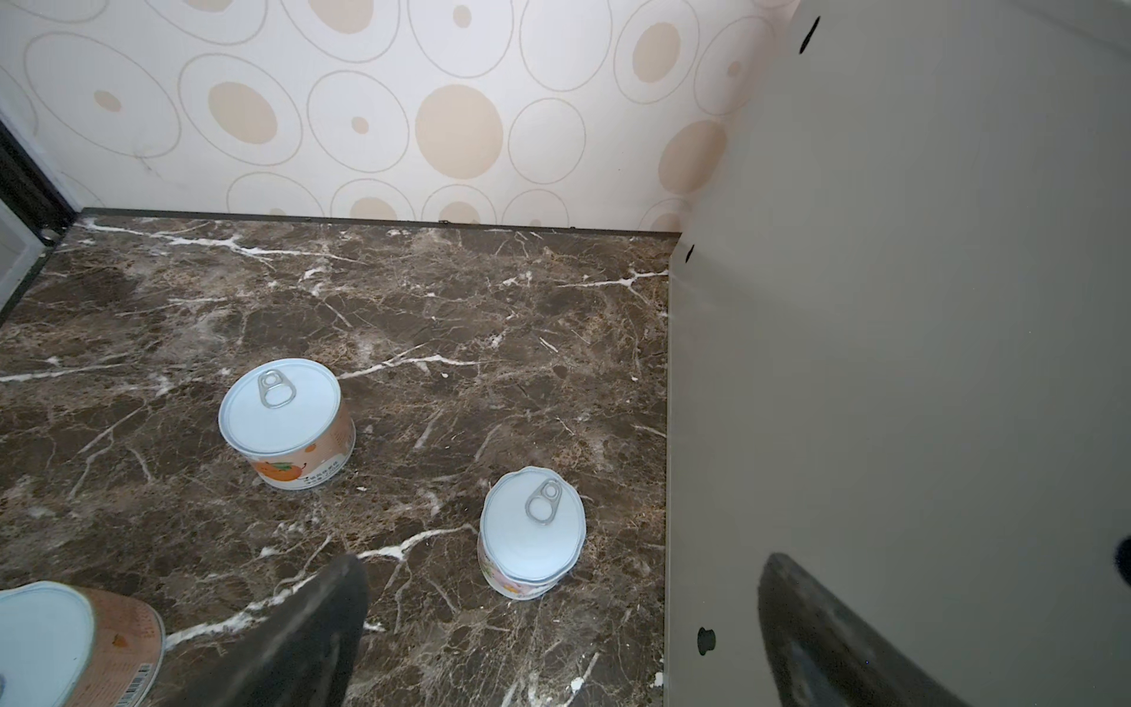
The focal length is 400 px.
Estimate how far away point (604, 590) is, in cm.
31.8
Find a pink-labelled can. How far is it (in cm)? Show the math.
Position in the image: (531, 532)
Endpoints: (479, 527), (584, 541)
Apparent size = √((584 − 479)² + (541 − 527)²) = 106 px
Physical size ≈ 7.3 cm
Distance = focal length × physical size / apparent size = 400 × 7.3 / 106 = 27.5 cm
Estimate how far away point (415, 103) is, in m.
0.451
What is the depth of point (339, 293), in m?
0.430
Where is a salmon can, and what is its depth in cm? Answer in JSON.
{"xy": [284, 416], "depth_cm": 28.4}
